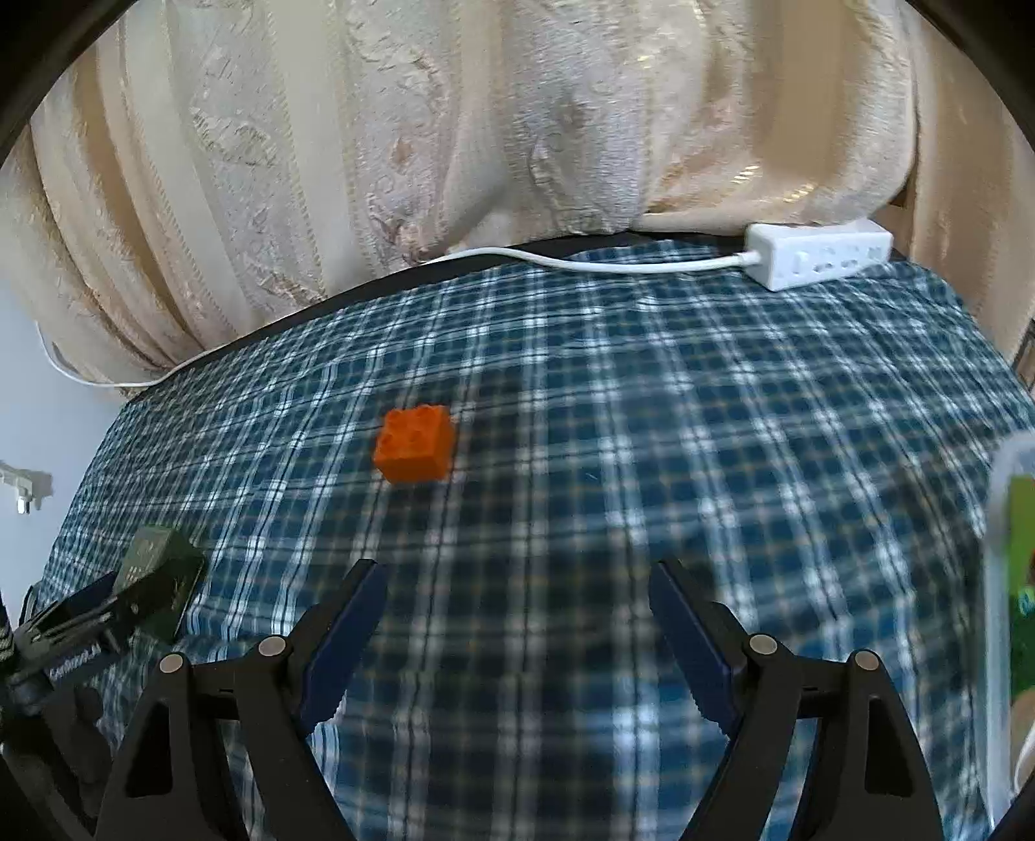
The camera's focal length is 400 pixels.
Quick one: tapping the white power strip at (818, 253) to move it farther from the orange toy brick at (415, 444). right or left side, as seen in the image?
left
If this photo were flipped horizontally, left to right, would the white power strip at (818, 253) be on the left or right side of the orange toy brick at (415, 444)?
left
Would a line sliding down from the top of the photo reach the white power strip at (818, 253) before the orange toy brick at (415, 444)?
yes
